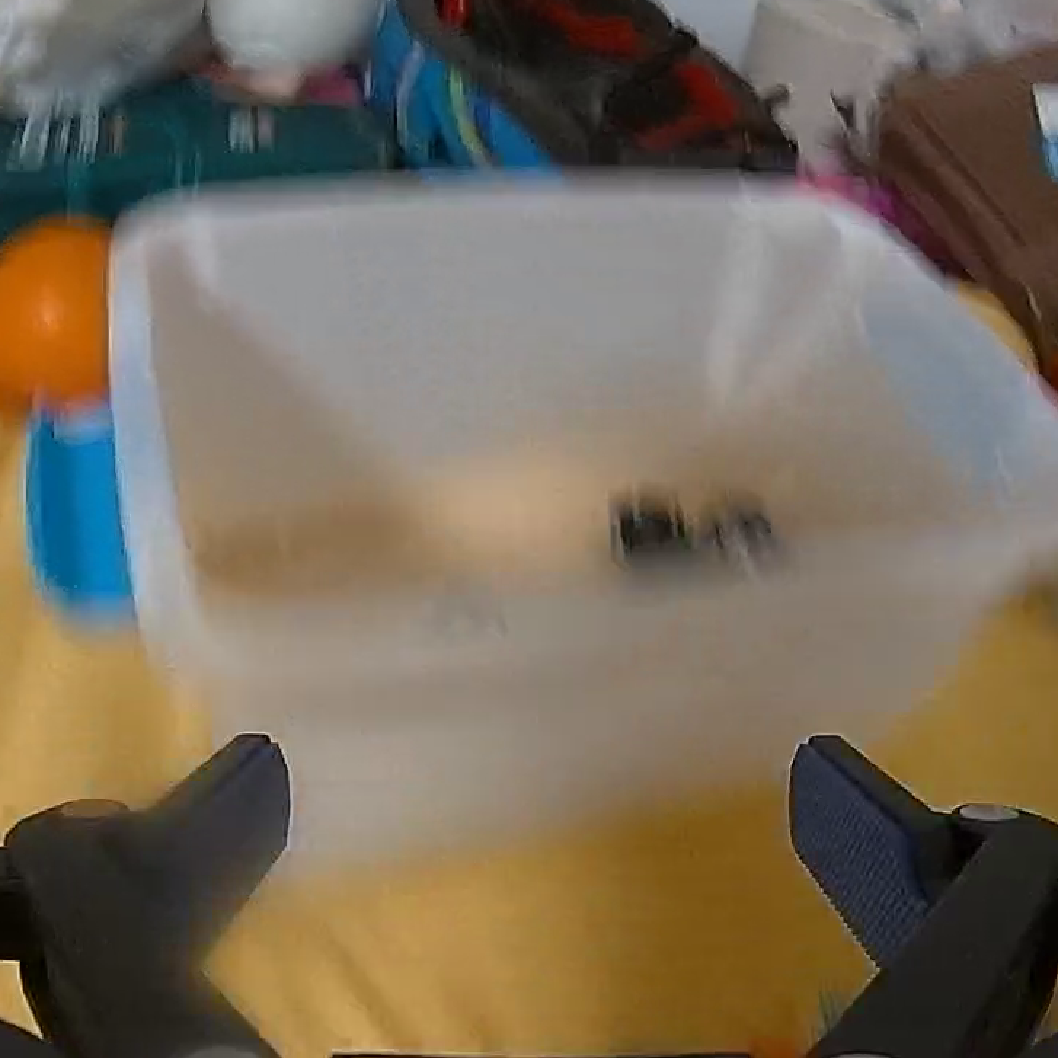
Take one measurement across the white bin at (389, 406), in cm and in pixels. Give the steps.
Physical size ≈ 20.4 cm
Edges: (571, 184), (662, 799)
Size in pixels = √((662 - 571)² + (799 - 184)²) = 622 px
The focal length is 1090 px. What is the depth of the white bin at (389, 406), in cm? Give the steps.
Distance from the camera = focal length × physical size / size in pixels = 1090 × 20.4 / 622 = 35.7 cm
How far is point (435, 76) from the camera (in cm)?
50.5
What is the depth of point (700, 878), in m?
0.328
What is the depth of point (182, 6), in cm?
49.9
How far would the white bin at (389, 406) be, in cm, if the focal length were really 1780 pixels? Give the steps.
Distance from the camera = focal length × physical size / size in pixels = 1780 × 20.4 / 622 = 58.4 cm
